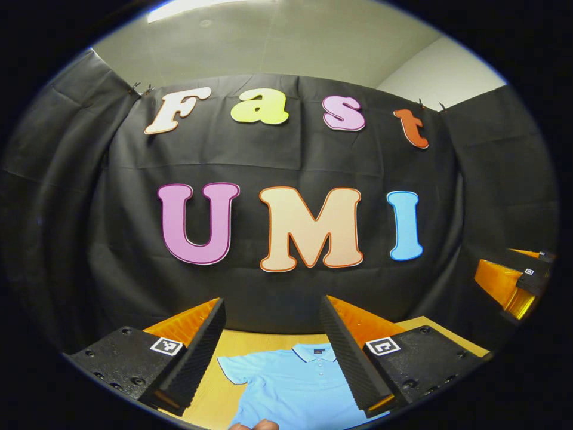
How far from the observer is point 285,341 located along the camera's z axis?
51.9 cm

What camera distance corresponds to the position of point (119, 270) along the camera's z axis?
51.7cm

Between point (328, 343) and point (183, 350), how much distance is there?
0.622m

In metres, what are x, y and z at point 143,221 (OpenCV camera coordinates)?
(-0.527, 0.027, 0.563)

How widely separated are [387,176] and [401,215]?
174 mm

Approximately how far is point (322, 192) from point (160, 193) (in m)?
0.572

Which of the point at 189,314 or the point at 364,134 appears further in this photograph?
the point at 364,134

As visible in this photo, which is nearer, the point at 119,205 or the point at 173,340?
the point at 173,340

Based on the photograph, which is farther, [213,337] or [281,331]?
[281,331]

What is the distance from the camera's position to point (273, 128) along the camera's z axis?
67.4 centimetres

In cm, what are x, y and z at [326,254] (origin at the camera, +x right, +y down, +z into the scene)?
(12.7, 14.2, 58.4)

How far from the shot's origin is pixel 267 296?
22.53 inches

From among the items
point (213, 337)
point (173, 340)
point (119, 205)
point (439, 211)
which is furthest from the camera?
point (439, 211)

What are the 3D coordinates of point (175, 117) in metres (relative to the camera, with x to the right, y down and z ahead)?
(-0.517, -0.533, 0.683)

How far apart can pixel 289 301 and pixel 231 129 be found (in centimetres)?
75.0

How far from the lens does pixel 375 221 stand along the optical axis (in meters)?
0.604

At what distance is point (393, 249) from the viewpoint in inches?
23.23

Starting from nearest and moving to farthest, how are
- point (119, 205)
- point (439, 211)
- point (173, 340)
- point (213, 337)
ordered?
1. point (173, 340)
2. point (213, 337)
3. point (119, 205)
4. point (439, 211)

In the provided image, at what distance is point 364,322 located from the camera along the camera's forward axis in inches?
3.83

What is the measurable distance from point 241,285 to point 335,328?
0.530 m

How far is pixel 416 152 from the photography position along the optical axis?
66.0 centimetres

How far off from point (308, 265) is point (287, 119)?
63.4 cm

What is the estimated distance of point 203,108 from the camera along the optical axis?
0.695m
